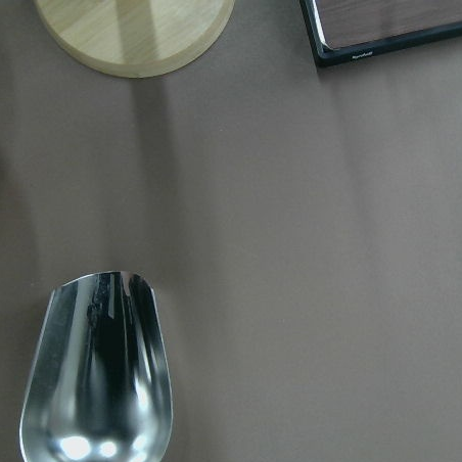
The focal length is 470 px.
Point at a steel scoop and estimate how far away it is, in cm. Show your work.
Location: (95, 424)
Edge pixels: (29, 381), (169, 381)
Span in the image = 169 - 29 = 140 px
Physical span ≈ 9.1 cm
Depth = focal length * physical span / span in the image = 470 * 9.1 / 140 = 30.6 cm
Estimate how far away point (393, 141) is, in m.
0.358
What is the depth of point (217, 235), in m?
0.350
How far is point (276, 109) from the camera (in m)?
0.356
